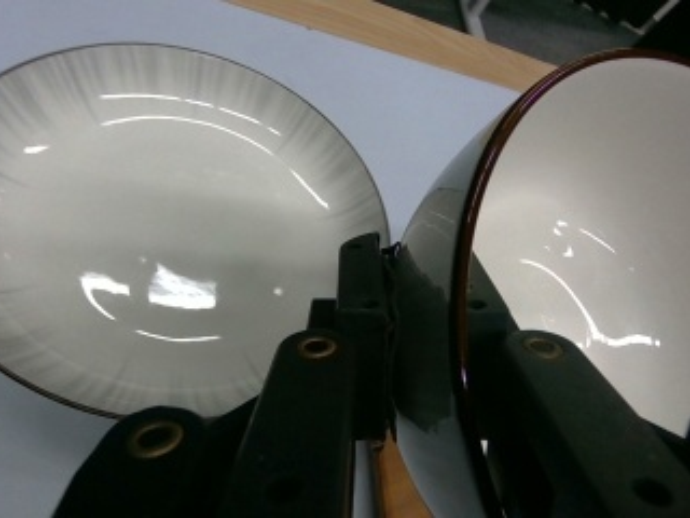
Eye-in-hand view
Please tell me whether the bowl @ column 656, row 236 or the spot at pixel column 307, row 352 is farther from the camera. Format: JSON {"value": "bowl @ column 656, row 236"}
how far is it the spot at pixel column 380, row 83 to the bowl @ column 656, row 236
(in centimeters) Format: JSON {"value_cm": 24.2}
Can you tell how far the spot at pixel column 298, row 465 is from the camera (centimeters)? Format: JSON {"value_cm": 5.0}
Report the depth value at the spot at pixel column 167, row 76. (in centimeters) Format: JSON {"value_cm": 23.3}
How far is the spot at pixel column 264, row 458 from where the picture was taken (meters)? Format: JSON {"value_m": 0.051}
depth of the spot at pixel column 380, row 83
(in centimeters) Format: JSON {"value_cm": 33.5}
